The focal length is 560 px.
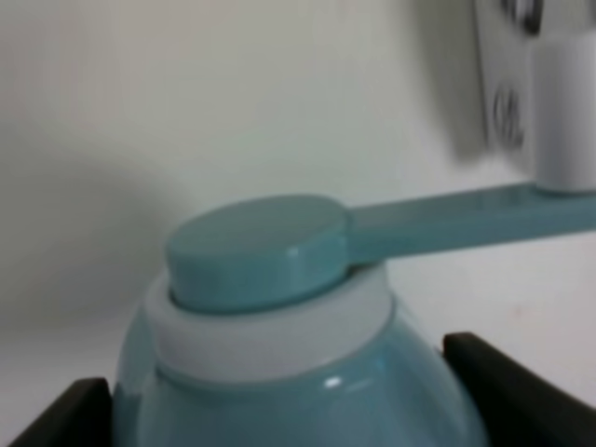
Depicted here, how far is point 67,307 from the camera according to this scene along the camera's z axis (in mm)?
197

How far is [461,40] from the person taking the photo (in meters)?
0.21

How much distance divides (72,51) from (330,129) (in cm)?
8.8

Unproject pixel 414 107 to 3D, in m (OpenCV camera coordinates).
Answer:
(0.041, -0.044, 0.207)

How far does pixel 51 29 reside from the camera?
178mm

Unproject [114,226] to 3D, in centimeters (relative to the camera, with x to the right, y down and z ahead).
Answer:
(-6.5, 0.0, 19.4)

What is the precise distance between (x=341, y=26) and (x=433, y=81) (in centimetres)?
4.0

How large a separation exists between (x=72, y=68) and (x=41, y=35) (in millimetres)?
13

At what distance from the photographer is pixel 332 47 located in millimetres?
197

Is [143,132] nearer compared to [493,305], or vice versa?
[143,132]

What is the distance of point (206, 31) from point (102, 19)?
0.106 feet

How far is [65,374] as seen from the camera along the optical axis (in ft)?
0.66

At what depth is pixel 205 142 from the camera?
195 millimetres

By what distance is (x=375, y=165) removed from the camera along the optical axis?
0.685 feet

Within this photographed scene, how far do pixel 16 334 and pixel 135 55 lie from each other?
103 millimetres

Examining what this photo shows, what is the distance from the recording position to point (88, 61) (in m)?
0.18

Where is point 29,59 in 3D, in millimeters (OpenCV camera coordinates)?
(-86, -53, 179)

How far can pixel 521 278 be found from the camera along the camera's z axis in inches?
9.17

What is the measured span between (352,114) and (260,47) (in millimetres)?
40

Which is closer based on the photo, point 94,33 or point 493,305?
point 94,33
